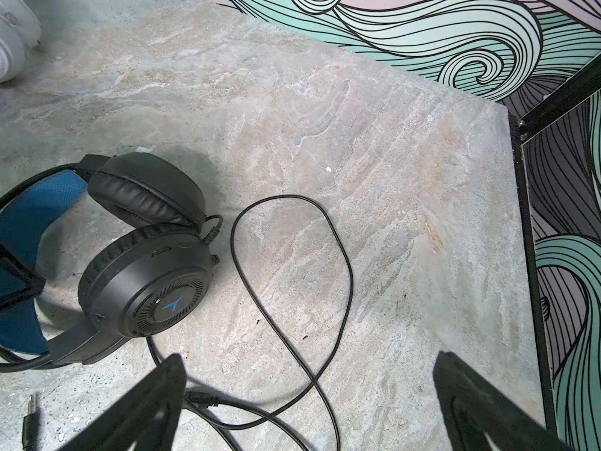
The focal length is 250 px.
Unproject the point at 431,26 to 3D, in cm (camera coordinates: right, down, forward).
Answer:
(22.3, -31.7, 41.8)

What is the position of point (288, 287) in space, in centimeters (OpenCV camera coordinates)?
(-1.3, 6.9, 30.5)

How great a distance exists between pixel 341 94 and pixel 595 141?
404mm

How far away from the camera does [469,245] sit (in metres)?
0.360

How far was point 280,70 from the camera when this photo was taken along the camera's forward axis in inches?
16.78

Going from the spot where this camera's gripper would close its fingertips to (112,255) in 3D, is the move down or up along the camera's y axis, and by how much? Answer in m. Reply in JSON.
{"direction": "up", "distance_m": 0.029}

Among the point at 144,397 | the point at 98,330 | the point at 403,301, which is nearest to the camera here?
the point at 144,397

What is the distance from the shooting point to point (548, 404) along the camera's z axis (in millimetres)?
318

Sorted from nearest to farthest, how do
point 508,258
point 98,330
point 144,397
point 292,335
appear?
point 144,397 < point 98,330 < point 292,335 < point 508,258

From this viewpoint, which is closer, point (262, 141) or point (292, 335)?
point (292, 335)

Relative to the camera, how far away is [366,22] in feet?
1.449

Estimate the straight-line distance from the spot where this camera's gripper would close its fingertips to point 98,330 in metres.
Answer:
0.186

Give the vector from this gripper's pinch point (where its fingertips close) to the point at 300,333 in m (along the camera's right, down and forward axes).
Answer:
(-0.002, 0.066, 0.194)

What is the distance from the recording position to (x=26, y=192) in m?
0.261

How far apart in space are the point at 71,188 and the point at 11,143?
0.114m

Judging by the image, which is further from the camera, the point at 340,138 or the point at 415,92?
the point at 415,92

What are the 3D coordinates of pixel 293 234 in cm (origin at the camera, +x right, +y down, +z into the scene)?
(-0.8, 1.1, 32.9)

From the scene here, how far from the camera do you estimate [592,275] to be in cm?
34.2

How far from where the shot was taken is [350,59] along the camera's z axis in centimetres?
45.9

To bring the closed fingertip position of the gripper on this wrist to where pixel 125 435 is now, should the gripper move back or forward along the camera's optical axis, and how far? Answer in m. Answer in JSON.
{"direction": "back", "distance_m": 0.028}

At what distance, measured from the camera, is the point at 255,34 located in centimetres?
44.8

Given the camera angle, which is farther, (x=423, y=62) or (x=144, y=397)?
(x=423, y=62)

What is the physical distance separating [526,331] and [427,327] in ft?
0.470

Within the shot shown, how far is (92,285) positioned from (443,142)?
0.488m

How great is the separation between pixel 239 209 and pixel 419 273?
0.249m

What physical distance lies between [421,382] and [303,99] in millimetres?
404

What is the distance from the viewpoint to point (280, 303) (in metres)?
0.298
